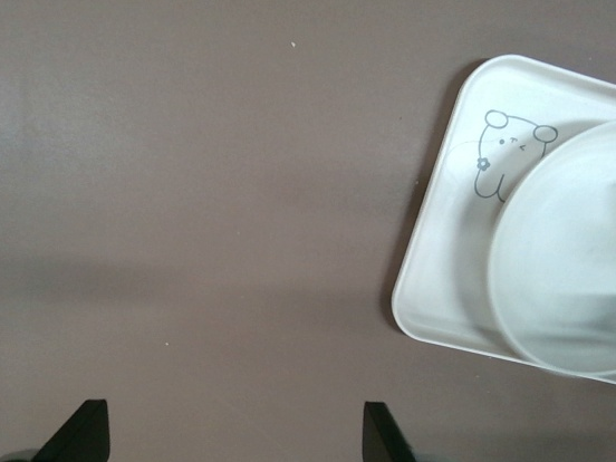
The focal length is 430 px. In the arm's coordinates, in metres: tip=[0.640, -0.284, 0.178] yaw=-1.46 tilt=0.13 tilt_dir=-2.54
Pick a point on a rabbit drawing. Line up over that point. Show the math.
Rabbit drawing: pixel (499, 153)
Spot straight below the gripper: (235, 296)
Error right in the picture ≈ 0.206 m
Error up in the picture ≈ 0.107 m
Picture right, in the arm's axes = (cos(yaw), sin(yaw)) = (cos(-1.46), sin(-1.46)) = (0.111, -0.994)
Picture up, in the arm's axes = (-sin(yaw), cos(yaw)) = (0.994, 0.111)
Move = error right × picture right + error up × picture up = 0.206 × (0.111, -0.994) + 0.107 × (0.994, 0.111) = (0.129, -0.193) m
Target = tip + move = (0.640, -0.284) + (0.129, -0.193) = (0.769, -0.477) m
Distance to move = √(0.129² + (-0.193)²) = 0.232 m
Lined up to begin with (within 0.02 m)? 0.232 ≥ 0.02, so no
